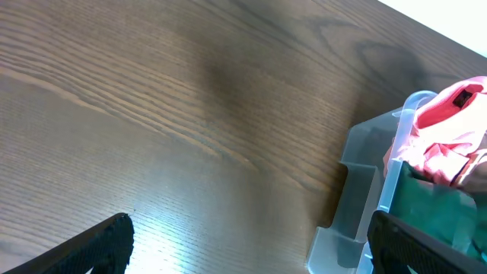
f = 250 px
- sideways alignment to the container at 338,255 (cm; positive means right): +12.2
- measured fingertip distance to the pink garment at 449,129 (cm): 25.4
- remaining gripper advance to the container at 338,255 (cm): 14.6
- EE vertical move in image to aim at the container at 338,255: down
